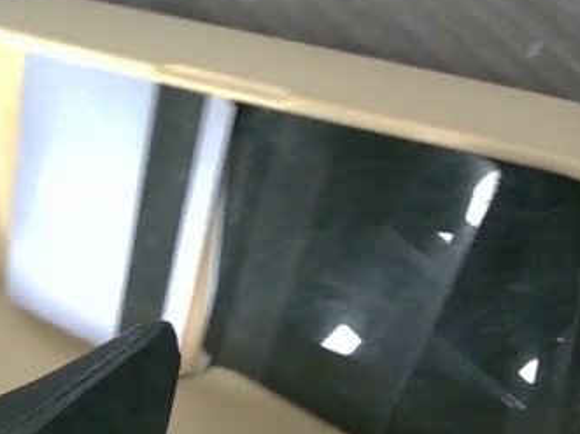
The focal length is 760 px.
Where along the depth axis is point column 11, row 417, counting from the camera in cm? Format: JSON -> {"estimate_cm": 10.0}
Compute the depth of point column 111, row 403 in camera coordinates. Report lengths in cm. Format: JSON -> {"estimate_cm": 12.0}
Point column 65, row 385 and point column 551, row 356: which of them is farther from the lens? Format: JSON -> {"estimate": "point column 551, row 356"}
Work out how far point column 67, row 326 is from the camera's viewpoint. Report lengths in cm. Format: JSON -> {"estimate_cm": 21.4}
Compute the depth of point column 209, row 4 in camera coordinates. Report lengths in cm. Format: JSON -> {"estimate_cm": 17.6}
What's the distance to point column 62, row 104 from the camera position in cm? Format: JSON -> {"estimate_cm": 18.5}
